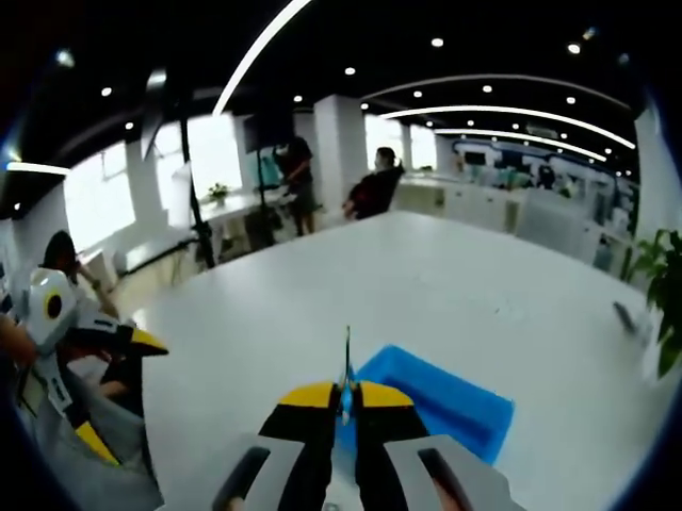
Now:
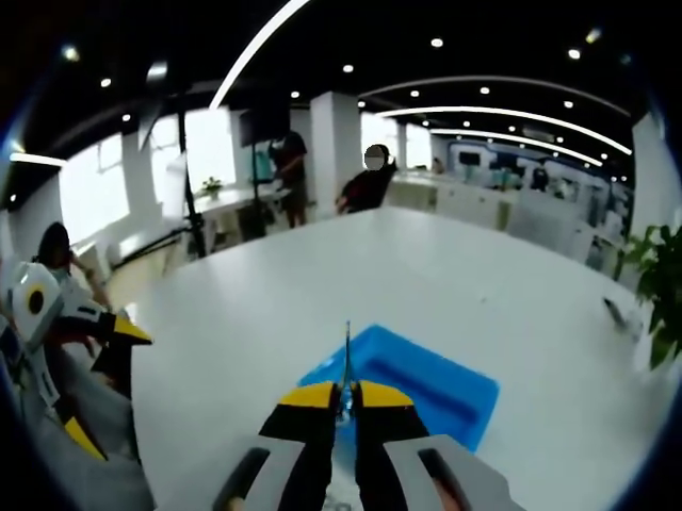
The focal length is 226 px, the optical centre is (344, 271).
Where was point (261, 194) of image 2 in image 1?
[268, 199]
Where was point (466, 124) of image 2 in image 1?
[470, 123]
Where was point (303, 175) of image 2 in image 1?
[309, 179]
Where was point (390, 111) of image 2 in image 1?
[394, 112]
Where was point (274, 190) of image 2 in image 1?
[280, 195]
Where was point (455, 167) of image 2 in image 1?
[461, 167]
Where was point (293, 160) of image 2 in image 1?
[300, 165]
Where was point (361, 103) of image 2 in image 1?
[364, 105]
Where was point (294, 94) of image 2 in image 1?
[297, 98]
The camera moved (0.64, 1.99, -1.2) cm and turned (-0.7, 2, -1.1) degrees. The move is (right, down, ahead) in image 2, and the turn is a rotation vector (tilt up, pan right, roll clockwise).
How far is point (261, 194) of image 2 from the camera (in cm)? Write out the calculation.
Same point in image 1: (268, 199)
Lens distortion: too large to triangulate
Depth: about 196.7 cm
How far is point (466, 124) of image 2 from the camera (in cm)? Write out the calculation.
Same point in image 1: (470, 123)
Lens distortion: too large to triangulate
Depth: about 415.9 cm
